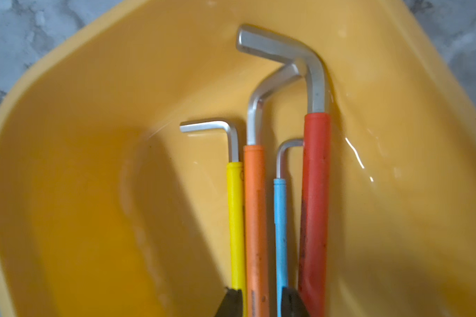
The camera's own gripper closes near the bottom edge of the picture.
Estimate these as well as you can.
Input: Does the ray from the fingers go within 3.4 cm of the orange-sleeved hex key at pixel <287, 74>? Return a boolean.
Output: False
